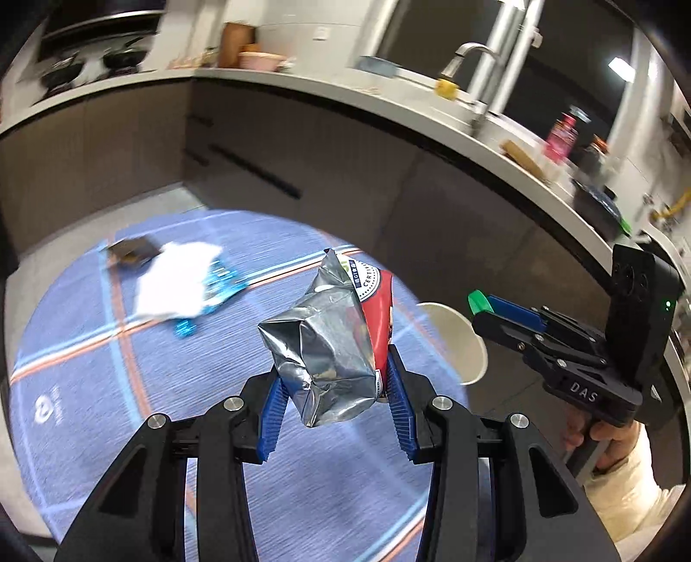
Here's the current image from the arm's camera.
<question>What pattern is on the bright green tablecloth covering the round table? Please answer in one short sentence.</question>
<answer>The tablecloth is blue rather than green, and it has crossing stripes in white, light blue and orange.</answer>
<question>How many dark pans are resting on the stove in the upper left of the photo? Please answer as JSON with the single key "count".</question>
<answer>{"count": 2}</answer>
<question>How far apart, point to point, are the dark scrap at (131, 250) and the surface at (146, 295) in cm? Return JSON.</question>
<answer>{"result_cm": 6.6}</answer>
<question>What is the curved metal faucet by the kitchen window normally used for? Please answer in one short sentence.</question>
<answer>It is normally used to supply water for washing and rinsing.</answer>
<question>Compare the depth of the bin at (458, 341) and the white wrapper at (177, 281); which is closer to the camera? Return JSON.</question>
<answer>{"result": "white wrapper"}</answer>
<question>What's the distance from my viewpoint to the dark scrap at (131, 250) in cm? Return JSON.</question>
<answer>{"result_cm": 24.0}</answer>
